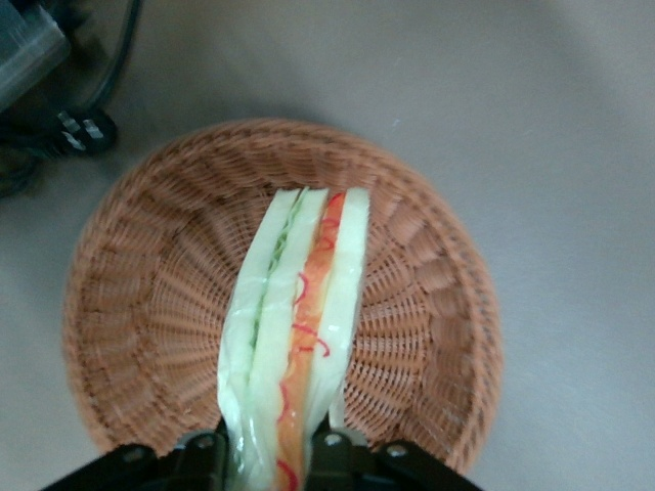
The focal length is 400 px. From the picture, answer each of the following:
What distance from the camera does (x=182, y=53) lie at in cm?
30.3

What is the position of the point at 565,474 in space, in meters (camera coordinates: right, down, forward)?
(0.171, 0.162, 0.287)

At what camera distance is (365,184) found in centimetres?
26.3

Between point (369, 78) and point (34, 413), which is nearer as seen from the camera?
point (369, 78)

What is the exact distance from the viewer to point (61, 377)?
333 mm

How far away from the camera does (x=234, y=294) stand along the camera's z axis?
5.48 inches

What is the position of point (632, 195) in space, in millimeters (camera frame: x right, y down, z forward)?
(207, -38, 269)

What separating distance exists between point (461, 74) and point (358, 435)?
0.257m

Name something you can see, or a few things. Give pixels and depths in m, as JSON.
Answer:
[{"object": "sandwich", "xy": [298, 317], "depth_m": 0.131}, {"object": "basket", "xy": [155, 306], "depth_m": 0.294}]

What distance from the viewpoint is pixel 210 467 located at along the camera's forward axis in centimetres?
9.6

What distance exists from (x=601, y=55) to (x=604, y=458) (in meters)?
0.281

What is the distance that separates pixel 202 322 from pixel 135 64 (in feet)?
0.677

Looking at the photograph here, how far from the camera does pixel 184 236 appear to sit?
0.959 feet

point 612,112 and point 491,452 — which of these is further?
point 491,452

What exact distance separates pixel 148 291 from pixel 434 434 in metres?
0.226

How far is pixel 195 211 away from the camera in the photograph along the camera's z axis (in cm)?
28.7

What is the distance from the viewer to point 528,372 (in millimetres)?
286

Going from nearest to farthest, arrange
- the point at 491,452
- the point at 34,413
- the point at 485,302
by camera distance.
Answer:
the point at 485,302 < the point at 491,452 < the point at 34,413
